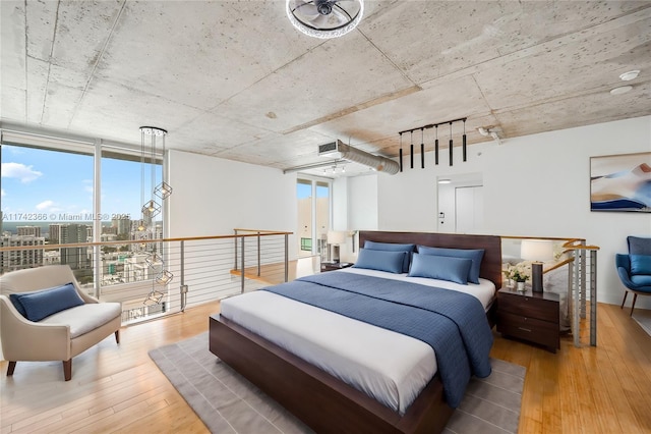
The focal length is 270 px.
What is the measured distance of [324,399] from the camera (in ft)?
5.26

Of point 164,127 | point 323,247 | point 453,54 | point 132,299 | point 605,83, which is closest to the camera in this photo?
point 453,54

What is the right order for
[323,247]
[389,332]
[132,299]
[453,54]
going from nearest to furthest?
[389,332], [453,54], [132,299], [323,247]

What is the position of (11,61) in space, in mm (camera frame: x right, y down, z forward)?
(-2591, -1281, 2227)

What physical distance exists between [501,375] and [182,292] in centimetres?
381

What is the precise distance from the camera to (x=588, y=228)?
3998 millimetres

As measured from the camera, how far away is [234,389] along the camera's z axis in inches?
84.0

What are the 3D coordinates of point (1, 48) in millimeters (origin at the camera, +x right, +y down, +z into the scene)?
(-2478, -1288, 2062)

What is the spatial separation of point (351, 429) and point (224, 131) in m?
3.94

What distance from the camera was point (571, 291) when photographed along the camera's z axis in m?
3.01

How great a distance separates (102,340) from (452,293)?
11.4ft

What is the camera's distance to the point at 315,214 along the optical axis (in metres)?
7.97

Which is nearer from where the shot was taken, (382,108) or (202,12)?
(202,12)

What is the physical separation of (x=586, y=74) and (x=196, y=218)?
19.4 ft

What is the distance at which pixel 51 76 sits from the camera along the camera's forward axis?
248cm

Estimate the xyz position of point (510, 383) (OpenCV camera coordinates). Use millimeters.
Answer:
(1480, 1334, 2162)

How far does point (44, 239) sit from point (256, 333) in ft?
12.8

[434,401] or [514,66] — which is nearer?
[434,401]

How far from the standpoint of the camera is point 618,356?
2.56 m

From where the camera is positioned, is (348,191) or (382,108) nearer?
(382,108)

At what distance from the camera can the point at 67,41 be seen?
1990mm

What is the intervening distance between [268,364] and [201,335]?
1.50m

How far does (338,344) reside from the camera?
1713 mm
